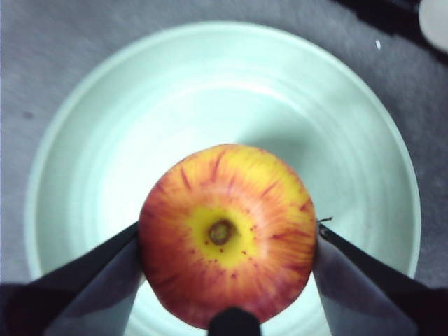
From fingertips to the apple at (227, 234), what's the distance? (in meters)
0.03
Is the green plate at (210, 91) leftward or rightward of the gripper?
left
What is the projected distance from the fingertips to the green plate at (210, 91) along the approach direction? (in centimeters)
7
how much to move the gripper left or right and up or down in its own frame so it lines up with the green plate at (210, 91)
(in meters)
left: 0.01, up: 0.05
